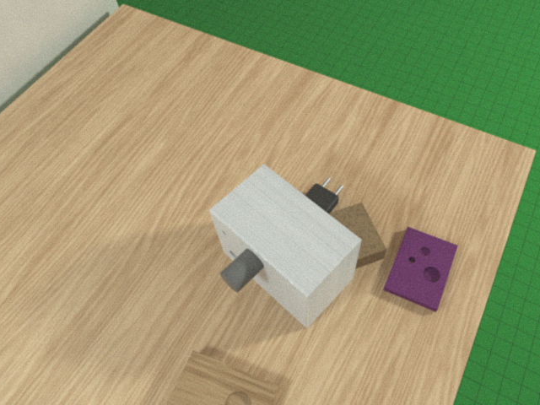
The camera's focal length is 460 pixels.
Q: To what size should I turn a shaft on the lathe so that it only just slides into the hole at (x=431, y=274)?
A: 1.9cm
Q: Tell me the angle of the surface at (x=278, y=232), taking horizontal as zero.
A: 0°
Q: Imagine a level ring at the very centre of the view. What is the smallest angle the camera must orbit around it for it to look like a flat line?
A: 58°
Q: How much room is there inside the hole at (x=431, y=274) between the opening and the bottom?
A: 0.5cm
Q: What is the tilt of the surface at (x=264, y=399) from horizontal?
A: 0°
